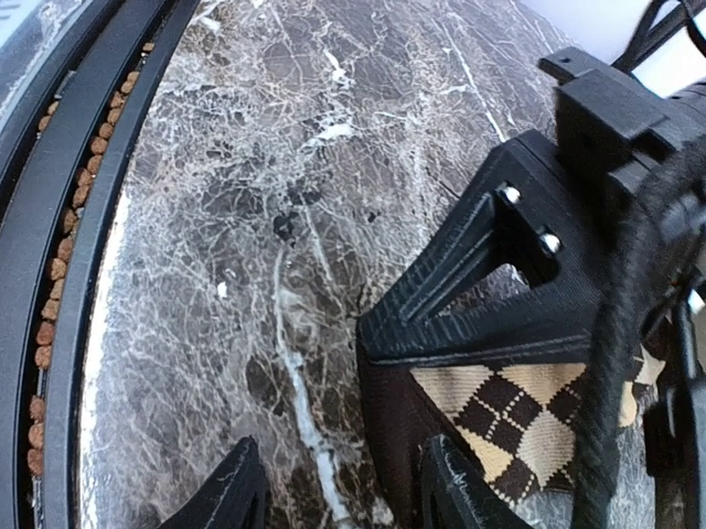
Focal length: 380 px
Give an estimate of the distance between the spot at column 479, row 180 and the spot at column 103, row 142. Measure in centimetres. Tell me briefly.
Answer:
They're about 14 cm apart.
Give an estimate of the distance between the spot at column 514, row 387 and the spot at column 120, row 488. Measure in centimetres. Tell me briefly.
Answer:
They're about 15 cm apart.
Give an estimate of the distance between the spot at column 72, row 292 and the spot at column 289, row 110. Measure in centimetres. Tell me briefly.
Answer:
They're about 12 cm apart.
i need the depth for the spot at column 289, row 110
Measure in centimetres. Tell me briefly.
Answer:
16 cm, roughly.
